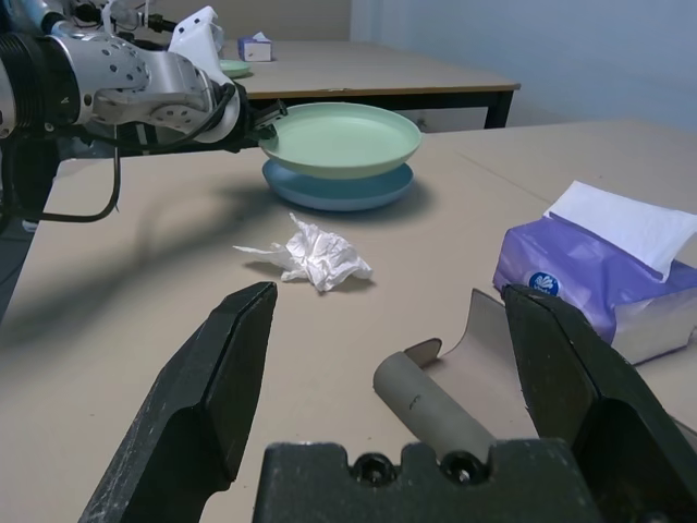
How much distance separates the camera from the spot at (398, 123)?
21.4 inches

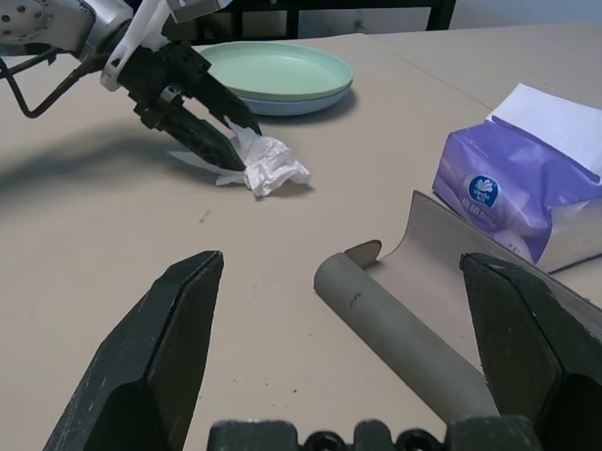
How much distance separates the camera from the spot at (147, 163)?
15.3 inches

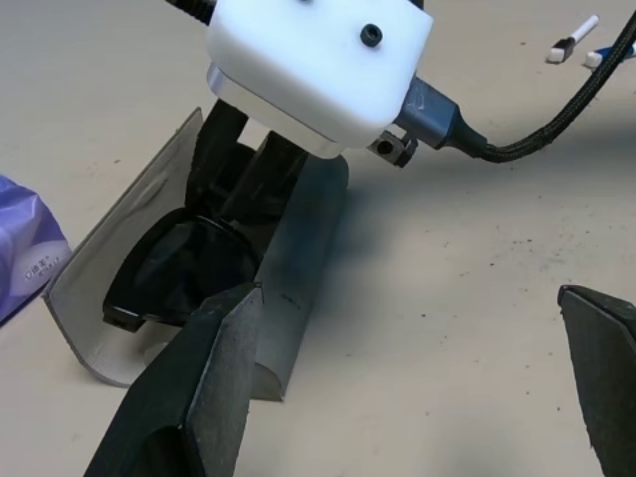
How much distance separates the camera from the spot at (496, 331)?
8.3 inches

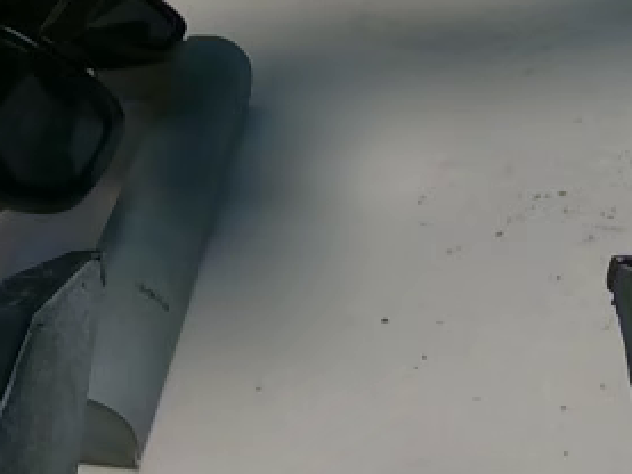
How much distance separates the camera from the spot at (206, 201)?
9.9 inches

